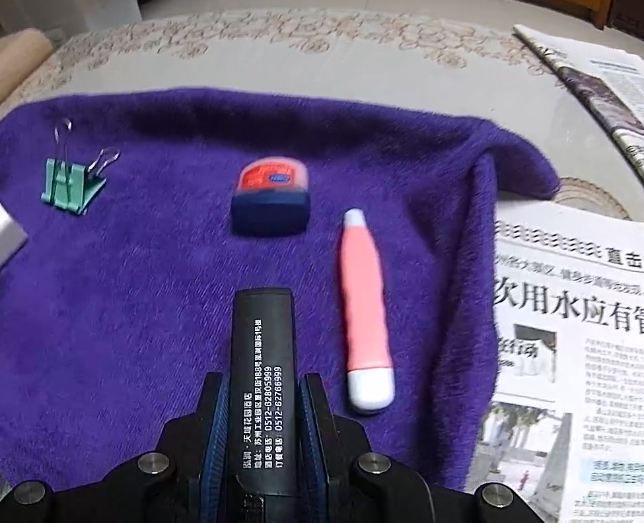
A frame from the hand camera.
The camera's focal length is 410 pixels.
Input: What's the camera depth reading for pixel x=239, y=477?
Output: 92 mm
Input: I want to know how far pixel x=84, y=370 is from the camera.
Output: 151 mm
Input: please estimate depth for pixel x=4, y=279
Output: 181 mm
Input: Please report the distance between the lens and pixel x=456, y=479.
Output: 99 mm
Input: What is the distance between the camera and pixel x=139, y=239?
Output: 189 mm
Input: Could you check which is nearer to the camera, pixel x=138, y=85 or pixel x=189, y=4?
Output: pixel x=138, y=85
